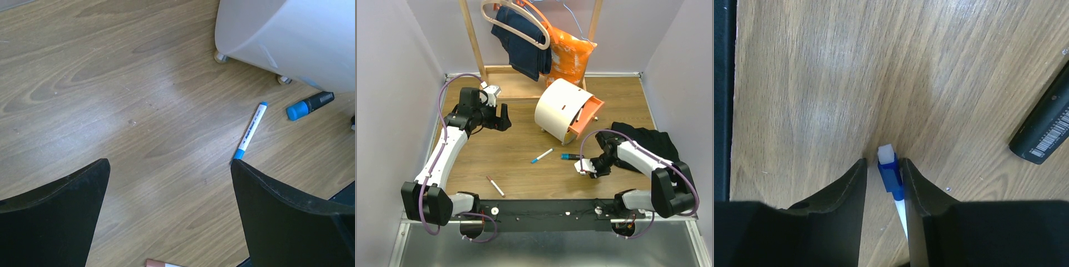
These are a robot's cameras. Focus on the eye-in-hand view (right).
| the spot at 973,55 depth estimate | 0.12 meters. |
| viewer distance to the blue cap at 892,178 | 0.14 meters. |
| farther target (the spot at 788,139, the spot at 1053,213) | The spot at 788,139. |
